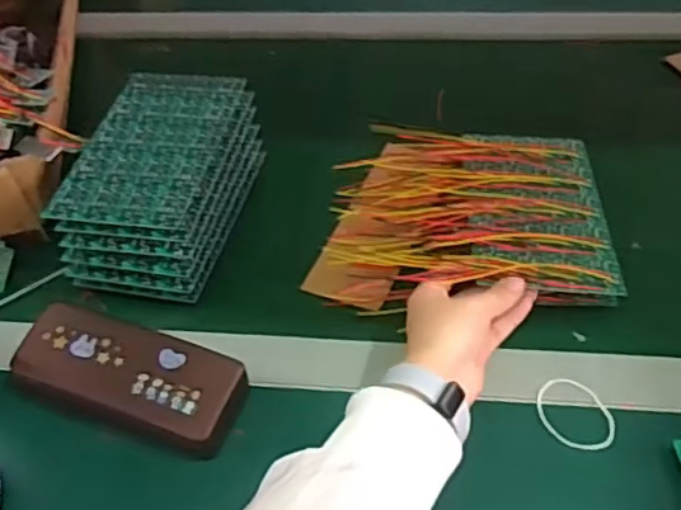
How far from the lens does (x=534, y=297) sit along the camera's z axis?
0.496 meters

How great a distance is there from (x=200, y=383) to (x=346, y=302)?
0.136 meters

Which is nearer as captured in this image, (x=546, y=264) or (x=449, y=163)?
(x=546, y=264)

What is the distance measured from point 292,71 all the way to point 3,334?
38.7 cm

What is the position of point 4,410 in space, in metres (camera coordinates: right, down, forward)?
(-0.226, 0.105, 0.485)

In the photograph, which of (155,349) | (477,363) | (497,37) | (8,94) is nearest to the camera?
(477,363)

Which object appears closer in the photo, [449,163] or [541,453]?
[541,453]

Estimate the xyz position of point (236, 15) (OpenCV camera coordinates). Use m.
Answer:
(-0.116, -0.267, 0.806)

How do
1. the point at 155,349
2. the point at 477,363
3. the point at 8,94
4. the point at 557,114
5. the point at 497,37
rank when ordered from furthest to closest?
the point at 497,37 > the point at 557,114 > the point at 8,94 > the point at 155,349 > the point at 477,363

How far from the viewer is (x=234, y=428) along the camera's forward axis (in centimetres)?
47.5

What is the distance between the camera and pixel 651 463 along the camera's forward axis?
1.442 feet

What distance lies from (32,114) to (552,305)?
41.8 cm

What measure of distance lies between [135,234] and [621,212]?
0.382 meters

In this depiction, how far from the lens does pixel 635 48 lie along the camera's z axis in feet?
2.409

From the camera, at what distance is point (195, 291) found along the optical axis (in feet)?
1.783

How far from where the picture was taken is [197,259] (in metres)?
0.537

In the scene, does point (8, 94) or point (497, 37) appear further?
point (497, 37)

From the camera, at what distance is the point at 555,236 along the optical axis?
1.744ft

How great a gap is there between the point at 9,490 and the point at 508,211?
394 mm

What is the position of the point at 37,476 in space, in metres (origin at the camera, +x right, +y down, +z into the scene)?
(-0.190, 0.139, 0.454)

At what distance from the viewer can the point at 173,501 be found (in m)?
0.443

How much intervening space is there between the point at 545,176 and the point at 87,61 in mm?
536

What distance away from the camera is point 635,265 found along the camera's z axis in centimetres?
55.0
